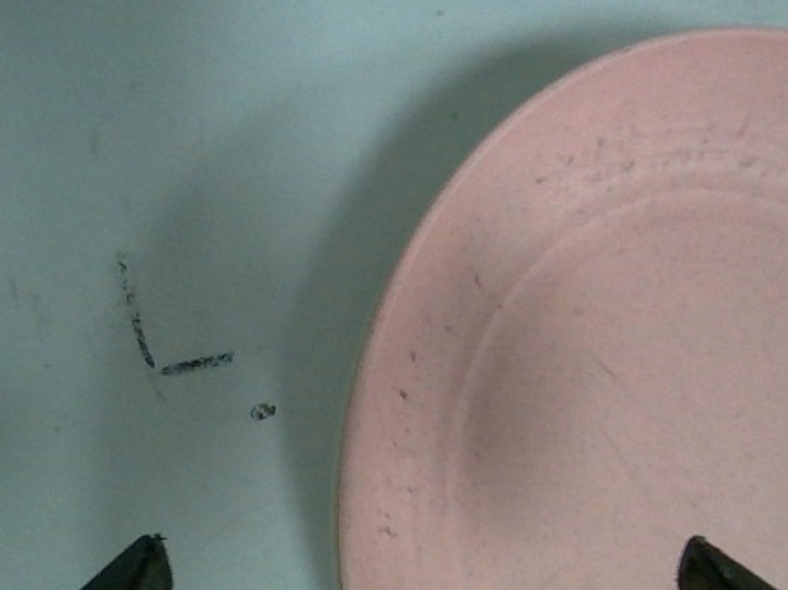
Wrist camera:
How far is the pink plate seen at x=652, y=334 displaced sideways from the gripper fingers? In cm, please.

right by 6.9 centimeters

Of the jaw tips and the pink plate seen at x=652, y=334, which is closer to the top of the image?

the pink plate seen at x=652, y=334

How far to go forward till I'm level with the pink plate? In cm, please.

about 8.9 centimeters

